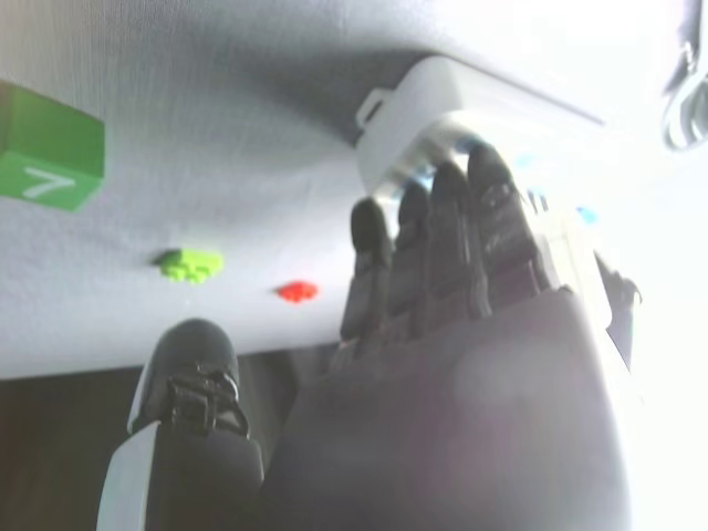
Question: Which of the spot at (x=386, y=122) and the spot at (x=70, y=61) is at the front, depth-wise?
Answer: the spot at (x=70, y=61)

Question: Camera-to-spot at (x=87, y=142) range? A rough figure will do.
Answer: roughly 12cm

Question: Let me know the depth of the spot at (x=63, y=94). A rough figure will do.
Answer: roughly 12cm

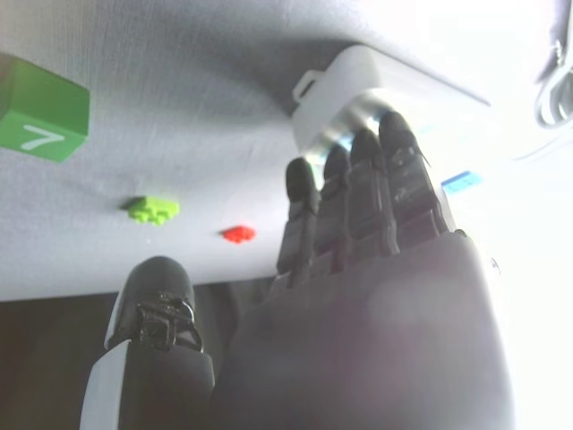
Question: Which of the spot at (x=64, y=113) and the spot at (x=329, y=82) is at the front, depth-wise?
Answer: the spot at (x=64, y=113)

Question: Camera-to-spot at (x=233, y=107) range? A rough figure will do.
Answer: roughly 16cm

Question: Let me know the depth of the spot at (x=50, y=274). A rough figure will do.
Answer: roughly 36cm

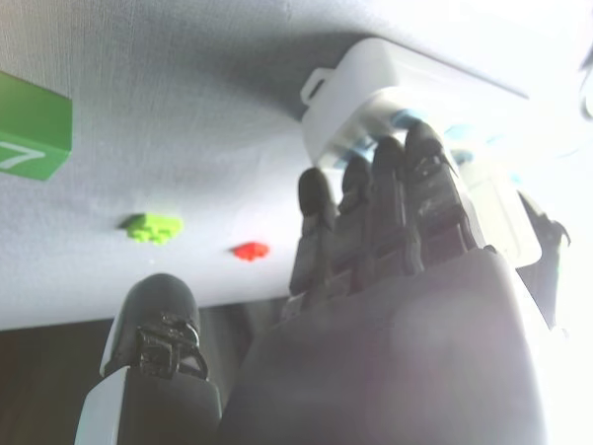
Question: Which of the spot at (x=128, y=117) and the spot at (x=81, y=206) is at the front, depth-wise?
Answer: the spot at (x=128, y=117)

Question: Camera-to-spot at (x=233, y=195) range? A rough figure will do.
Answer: roughly 25cm

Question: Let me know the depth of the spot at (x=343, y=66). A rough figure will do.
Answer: roughly 14cm

